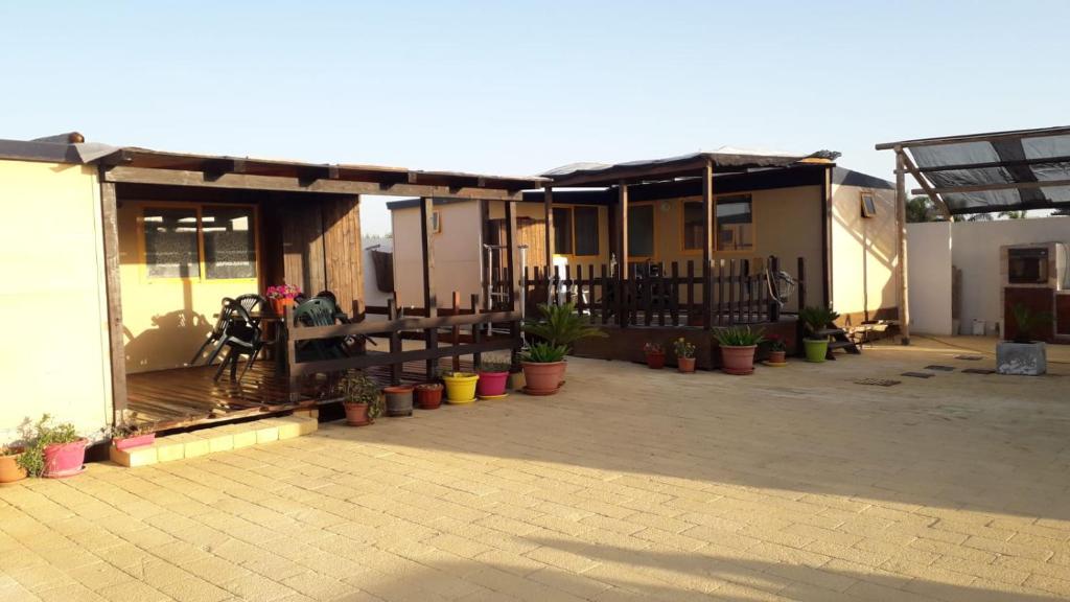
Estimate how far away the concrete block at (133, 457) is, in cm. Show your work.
Edge pixels: (109, 459), (157, 454)
Real span ~ 33.8 cm
Span in pixels = sqrt((157 - 109)**2 + (459 - 454)**2) = 48 px
Focal length ~ 810 px
Depth = focal length * real span / span in pixels = 810 * 33.8 / 48 = 570.4 cm
